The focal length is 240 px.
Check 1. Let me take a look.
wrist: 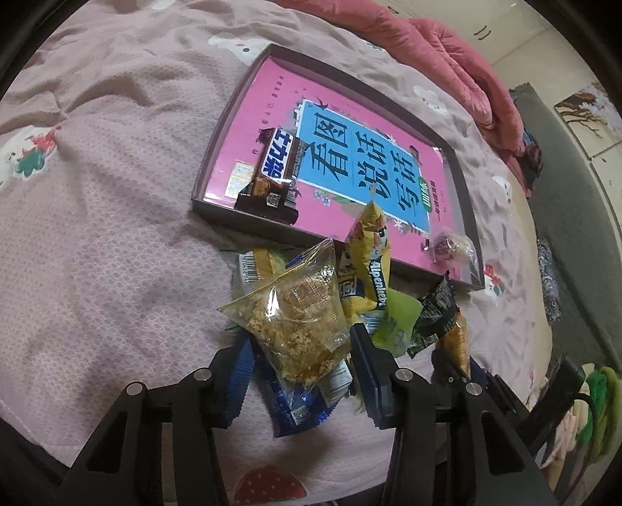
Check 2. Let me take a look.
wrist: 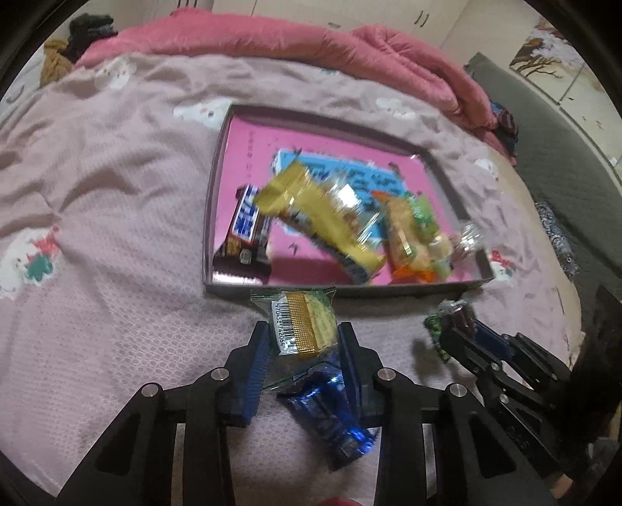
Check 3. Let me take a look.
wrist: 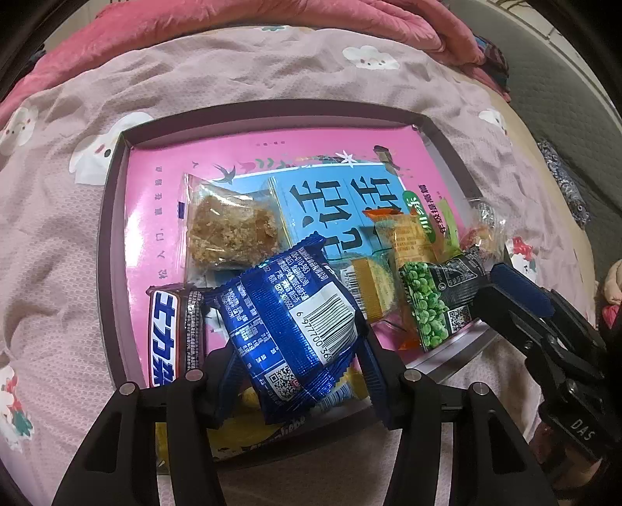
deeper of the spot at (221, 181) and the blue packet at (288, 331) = the spot at (221, 181)
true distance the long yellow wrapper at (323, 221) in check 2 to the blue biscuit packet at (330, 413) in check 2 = 12 cm
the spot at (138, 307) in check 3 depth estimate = 12 cm
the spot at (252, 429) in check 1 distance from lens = 12 cm
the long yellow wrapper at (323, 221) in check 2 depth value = 14 cm
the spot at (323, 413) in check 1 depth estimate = 13 cm
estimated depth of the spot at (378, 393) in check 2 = 7 cm
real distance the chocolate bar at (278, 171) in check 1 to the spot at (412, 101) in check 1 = 33 cm
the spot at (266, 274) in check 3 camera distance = 10 cm
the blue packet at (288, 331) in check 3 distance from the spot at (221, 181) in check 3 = 12 cm
